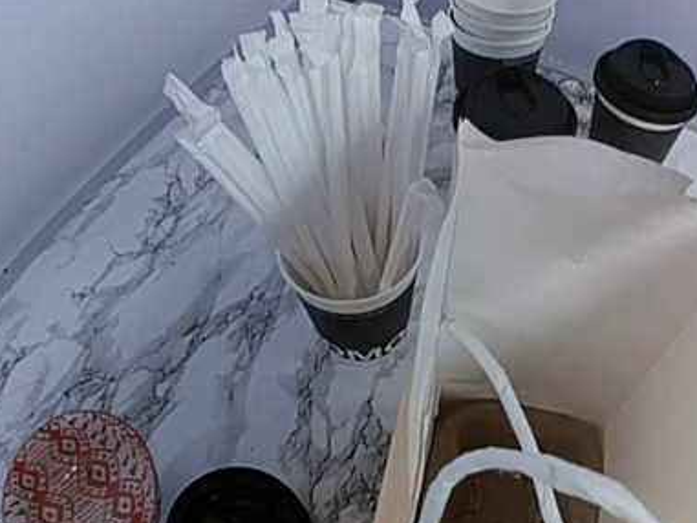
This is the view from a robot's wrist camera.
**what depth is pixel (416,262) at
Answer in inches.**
It's roughly 14.3 in from the lens.

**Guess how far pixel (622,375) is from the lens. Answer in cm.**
29.6 cm or so.

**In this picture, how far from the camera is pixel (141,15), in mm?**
Close to 566 mm.

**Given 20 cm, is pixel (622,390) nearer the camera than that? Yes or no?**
no

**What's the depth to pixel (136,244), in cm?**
Looks like 52.8 cm.

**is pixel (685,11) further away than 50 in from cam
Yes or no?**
no

